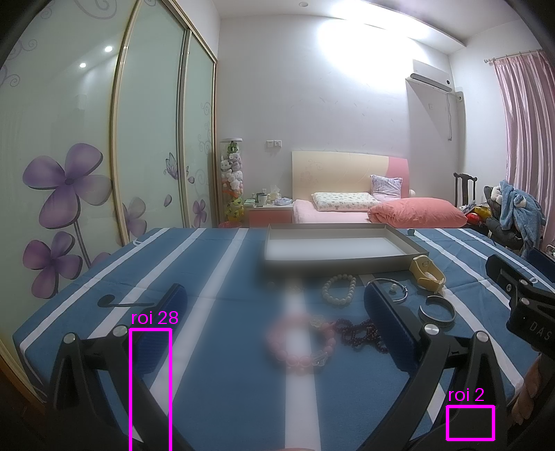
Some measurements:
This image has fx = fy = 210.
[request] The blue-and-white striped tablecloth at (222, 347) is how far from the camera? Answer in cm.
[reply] 20.9
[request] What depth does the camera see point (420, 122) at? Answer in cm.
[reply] 213.5
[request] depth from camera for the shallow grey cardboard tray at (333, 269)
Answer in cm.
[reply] 35.0
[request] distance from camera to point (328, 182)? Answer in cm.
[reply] 232.9
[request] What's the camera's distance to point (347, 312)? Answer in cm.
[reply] 26.3
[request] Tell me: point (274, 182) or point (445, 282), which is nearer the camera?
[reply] point (445, 282)
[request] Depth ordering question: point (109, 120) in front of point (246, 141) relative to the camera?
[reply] yep
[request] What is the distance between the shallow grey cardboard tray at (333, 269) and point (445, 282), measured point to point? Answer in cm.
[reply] 20.6
